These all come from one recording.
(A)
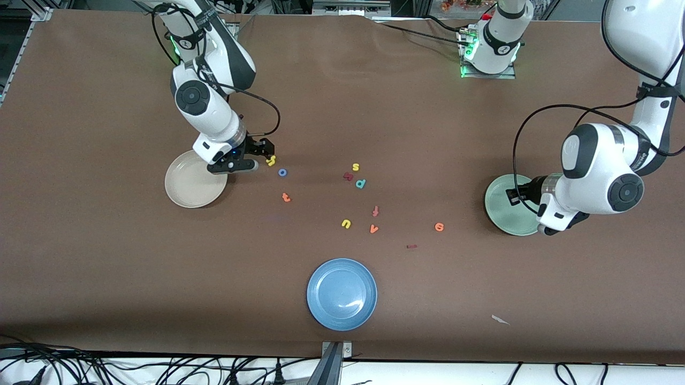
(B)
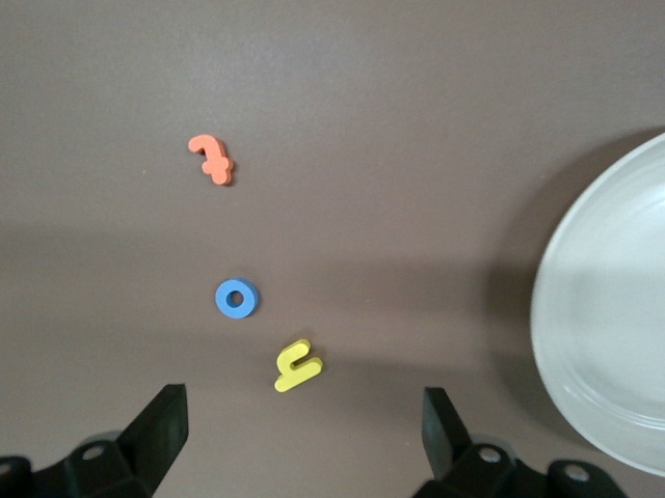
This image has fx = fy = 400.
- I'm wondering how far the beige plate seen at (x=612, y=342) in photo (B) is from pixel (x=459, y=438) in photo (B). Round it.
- 17 cm
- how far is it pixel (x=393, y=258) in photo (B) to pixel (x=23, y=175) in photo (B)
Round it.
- 24 cm
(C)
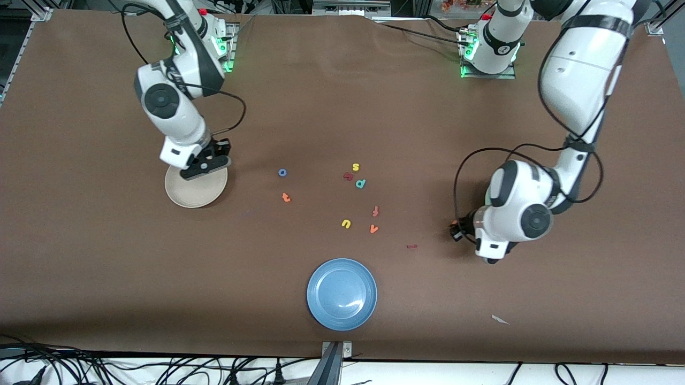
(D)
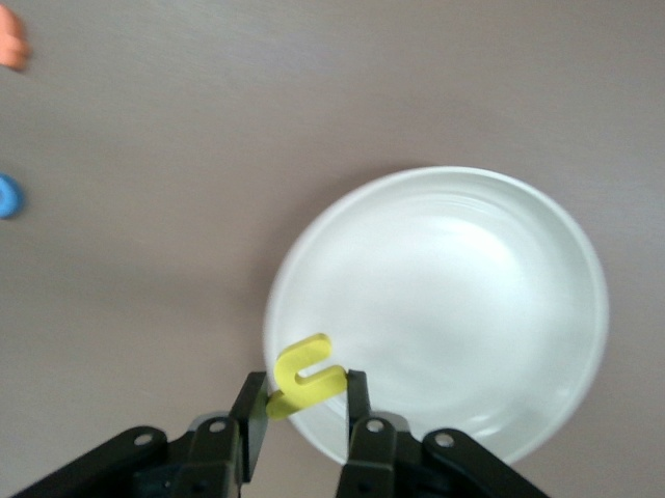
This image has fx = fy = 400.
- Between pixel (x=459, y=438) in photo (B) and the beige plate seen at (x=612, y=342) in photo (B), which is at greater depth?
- The beige plate seen at (x=612, y=342) in photo (B)
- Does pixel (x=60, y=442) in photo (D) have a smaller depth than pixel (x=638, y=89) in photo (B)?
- No
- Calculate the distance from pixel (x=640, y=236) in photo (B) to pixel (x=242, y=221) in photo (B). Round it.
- 23 cm
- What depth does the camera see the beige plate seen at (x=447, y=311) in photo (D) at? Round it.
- 25 cm
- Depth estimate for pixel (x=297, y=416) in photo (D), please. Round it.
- 24 cm
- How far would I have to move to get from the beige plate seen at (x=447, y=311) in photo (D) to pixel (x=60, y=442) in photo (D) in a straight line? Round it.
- 27 cm
